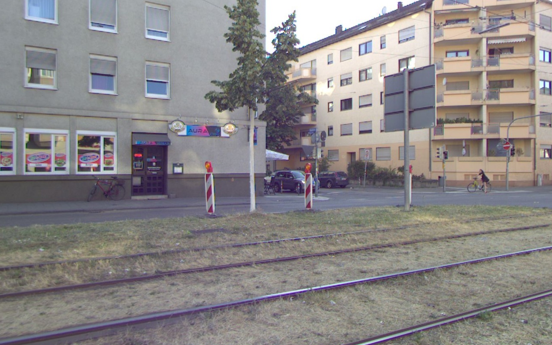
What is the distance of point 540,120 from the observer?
38.9m

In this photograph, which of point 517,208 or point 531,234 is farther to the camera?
point 517,208

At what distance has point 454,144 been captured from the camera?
3934 cm

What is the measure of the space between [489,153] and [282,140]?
85.7 ft

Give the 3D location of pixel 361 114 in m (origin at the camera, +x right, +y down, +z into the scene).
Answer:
(9.21, -6.01, 46.49)

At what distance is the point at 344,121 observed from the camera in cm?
4880

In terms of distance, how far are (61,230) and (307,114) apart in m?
46.0

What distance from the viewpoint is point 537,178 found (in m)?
38.2

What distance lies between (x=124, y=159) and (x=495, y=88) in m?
31.3

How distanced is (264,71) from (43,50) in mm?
12189

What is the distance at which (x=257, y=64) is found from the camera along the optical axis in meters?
9.65

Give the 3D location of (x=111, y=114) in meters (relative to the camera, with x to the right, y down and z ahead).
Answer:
(-7.51, -2.56, 19.07)

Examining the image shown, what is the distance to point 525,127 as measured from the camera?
36.1 metres

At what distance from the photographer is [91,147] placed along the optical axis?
73.7 ft

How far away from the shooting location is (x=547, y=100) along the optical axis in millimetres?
39291

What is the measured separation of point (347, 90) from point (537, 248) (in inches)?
1656

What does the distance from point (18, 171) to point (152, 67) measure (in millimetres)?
7301

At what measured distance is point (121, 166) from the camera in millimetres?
19316

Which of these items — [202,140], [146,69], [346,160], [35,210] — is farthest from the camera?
[346,160]

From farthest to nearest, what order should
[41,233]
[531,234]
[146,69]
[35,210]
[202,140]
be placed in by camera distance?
[202,140], [146,69], [35,210], [531,234], [41,233]

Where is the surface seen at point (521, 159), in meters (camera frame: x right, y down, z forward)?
(20.78, -1.07, 36.95)

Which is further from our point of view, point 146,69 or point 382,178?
point 382,178

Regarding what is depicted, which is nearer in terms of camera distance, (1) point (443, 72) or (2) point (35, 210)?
(2) point (35, 210)
